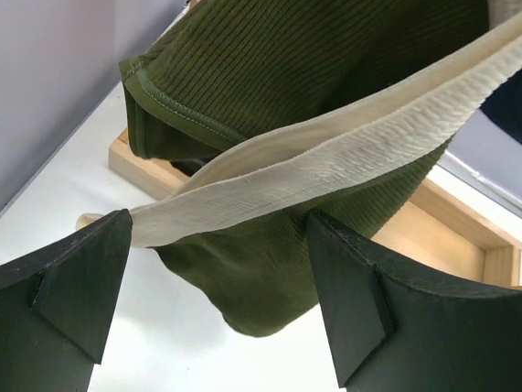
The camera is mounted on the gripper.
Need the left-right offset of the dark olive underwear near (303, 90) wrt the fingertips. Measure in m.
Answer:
0.030 m right to line up with the dark olive underwear near (303, 90).
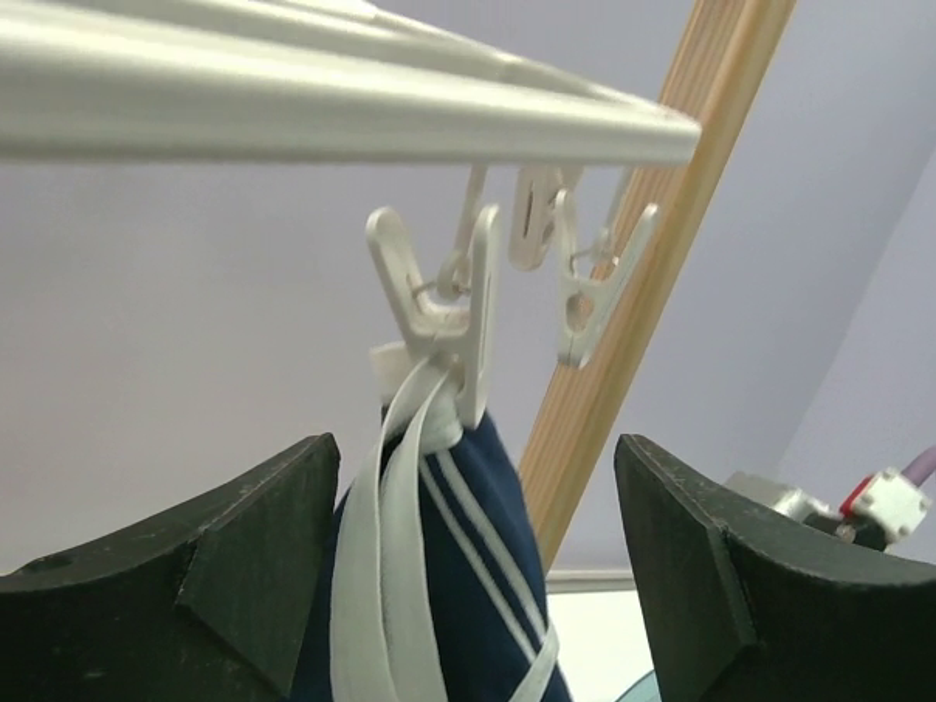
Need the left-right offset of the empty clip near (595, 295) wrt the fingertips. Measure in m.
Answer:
0.037 m right to line up with the empty clip near (595, 295).
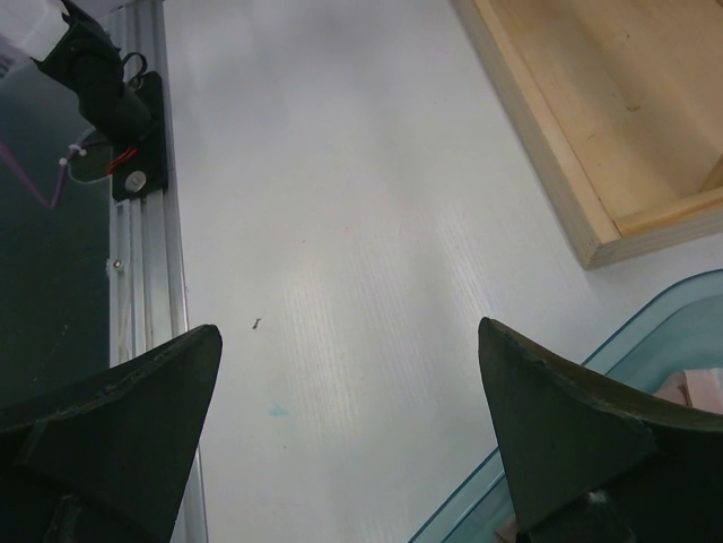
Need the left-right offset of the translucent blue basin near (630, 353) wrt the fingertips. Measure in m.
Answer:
0.180 m right to line up with the translucent blue basin near (630, 353).
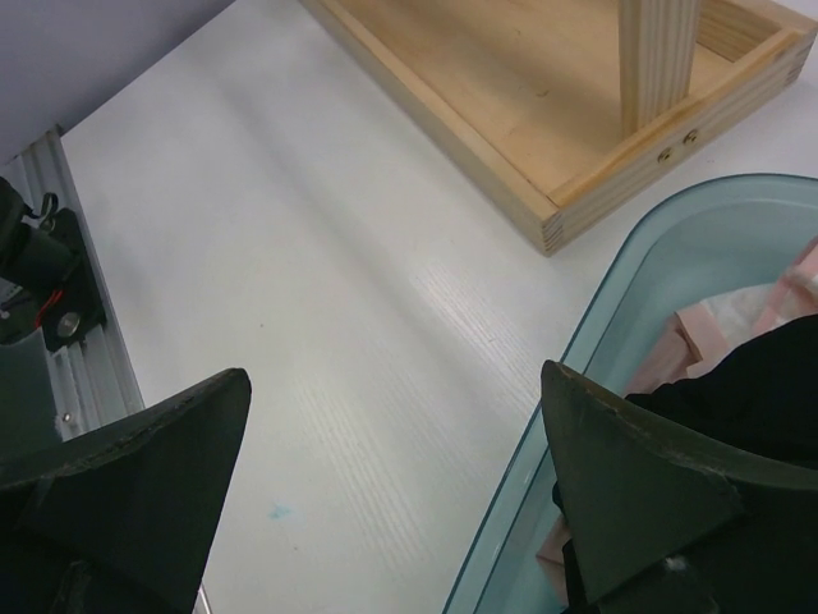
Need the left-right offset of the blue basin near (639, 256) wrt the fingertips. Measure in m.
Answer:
0.135 m right to line up with the blue basin near (639, 256).
